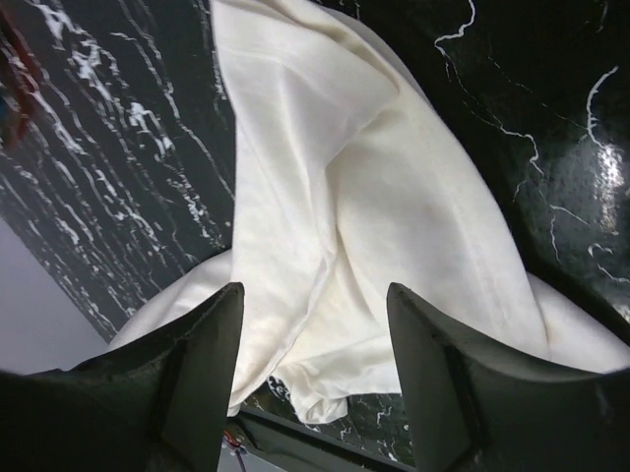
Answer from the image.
For this image, is point <573, 273> less than 100 millimetres away from the camera?
[A] Yes
[B] No
=> B
Let me know the depth of point <483, 64>.
[A] 299 millimetres
[B] 148 millimetres
=> B
Give an estimate of the distance between point <408, 264> and point <73, 109>.
[A] 309 millimetres
[B] 157 millimetres
[C] 609 millimetres
=> A
How distant is point <573, 273> from point <76, 251>?
[A] 2559 millimetres
[B] 273 millimetres
[C] 1214 millimetres
[D] 576 millimetres
=> D
